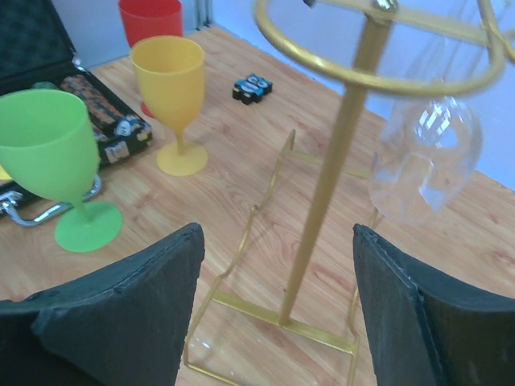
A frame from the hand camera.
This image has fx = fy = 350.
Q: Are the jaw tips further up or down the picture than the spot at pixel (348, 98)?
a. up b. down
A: b. down
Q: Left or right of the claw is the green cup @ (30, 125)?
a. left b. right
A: a. left
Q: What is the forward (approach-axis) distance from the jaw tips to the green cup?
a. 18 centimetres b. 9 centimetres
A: a. 18 centimetres
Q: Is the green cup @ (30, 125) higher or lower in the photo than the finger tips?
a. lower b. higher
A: b. higher
